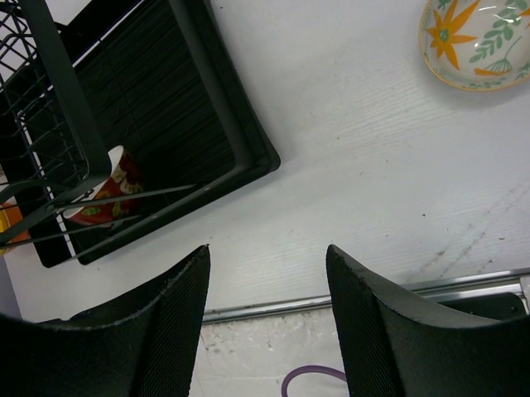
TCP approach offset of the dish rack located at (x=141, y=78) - 37.9 cm
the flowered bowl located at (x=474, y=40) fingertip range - 33.5 cm
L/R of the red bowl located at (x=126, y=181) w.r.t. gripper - Left
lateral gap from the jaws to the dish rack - Left 19.8 cm
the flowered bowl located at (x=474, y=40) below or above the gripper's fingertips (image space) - Above
